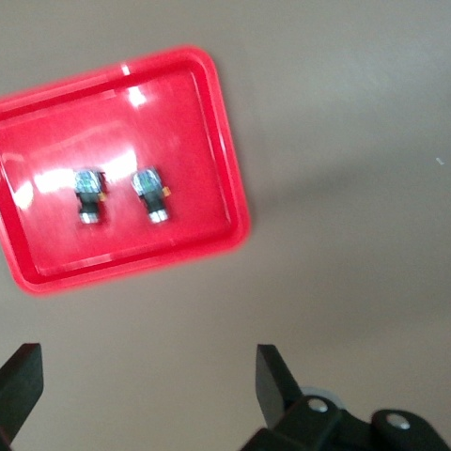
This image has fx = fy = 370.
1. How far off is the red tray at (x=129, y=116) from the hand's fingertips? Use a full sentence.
Right now, the red tray at (x=129, y=116) is 38.7 cm from the gripper tips.
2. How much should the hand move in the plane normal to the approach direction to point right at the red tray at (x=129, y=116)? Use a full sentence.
Move the gripper 4.9 cm to the left and 18.3 cm up.
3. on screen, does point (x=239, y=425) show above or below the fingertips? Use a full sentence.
In the camera image, point (x=239, y=425) is below the fingertips.
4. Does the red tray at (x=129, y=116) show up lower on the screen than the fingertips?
No.
